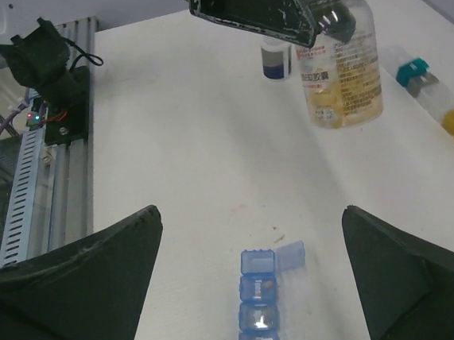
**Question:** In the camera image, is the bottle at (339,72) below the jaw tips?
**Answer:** No.

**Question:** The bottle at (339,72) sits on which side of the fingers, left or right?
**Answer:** I'd say right.

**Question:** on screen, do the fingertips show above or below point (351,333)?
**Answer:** The fingertips appear above point (351,333) in the picture.

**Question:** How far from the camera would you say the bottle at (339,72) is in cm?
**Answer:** Estimated at 18.8 cm.

